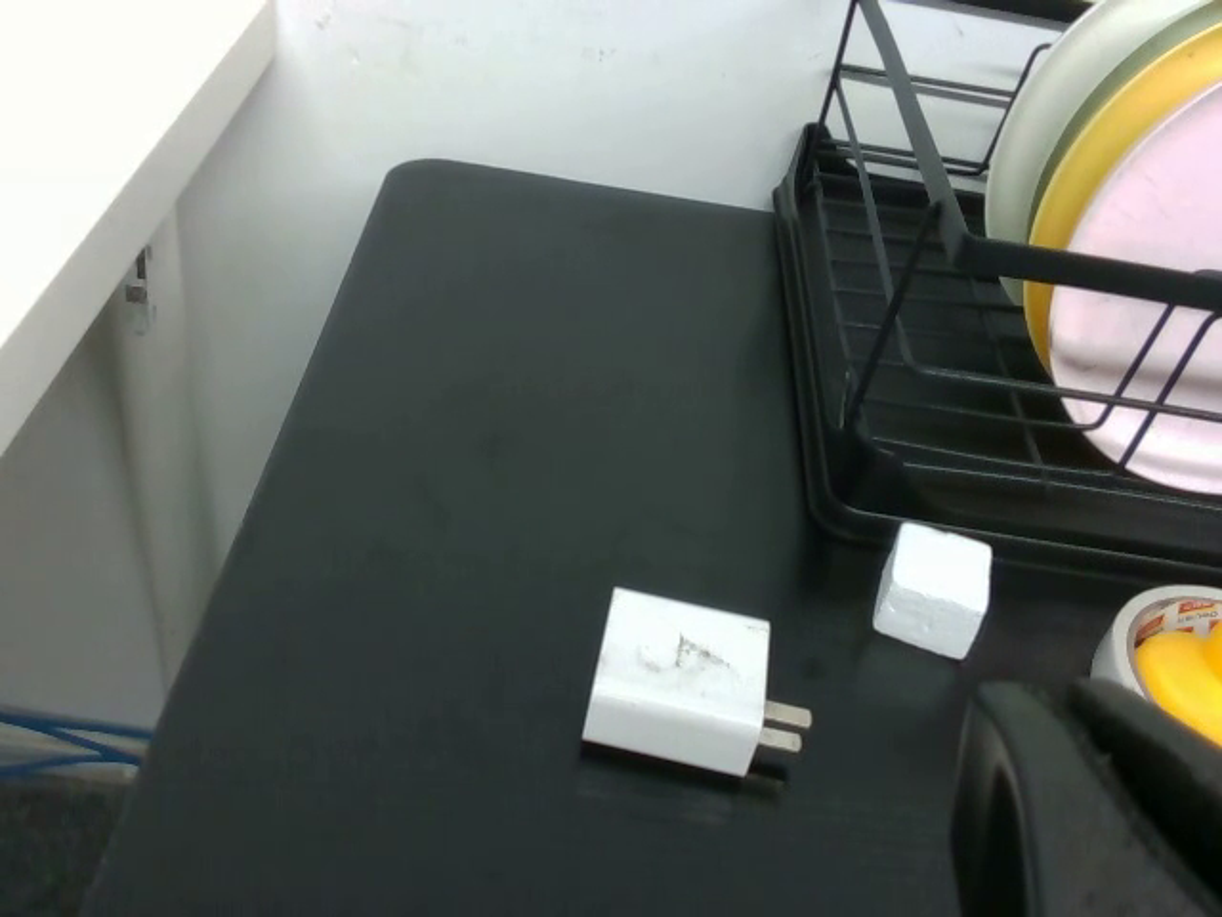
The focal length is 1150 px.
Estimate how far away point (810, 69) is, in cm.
67.4
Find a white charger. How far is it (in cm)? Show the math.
Position in the image: (680, 684)
Opposite edges: (684, 763), (718, 611)
Apparent span = √((718 - 684)² + (763 - 611)²) = 156 px
Real span ≈ 5.0 cm
Depth = focal length × real span / apparent span = 1150 × 5.0 / 156 = 36.9 cm
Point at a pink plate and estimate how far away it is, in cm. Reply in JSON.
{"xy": [1142, 230], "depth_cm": 46.2}
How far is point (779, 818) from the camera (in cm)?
35.2
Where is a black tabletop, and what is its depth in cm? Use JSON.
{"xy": [497, 459], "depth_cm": 47.2}
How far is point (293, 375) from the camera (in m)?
0.805
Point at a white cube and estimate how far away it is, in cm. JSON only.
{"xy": [930, 591], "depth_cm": 41.0}
